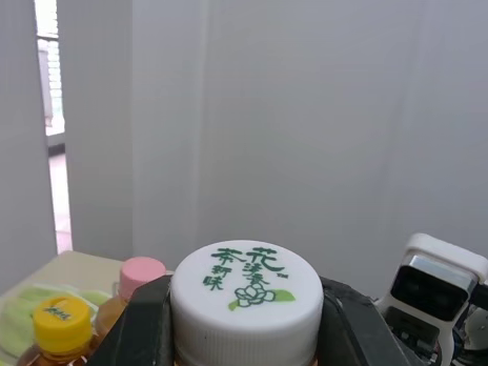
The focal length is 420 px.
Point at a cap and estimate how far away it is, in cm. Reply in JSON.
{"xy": [247, 299], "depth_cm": 7.9}
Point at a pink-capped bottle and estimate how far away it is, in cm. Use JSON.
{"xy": [149, 266], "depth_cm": 26.0}
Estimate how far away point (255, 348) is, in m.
0.073
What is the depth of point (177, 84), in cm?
94.7
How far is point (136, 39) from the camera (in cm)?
82.5
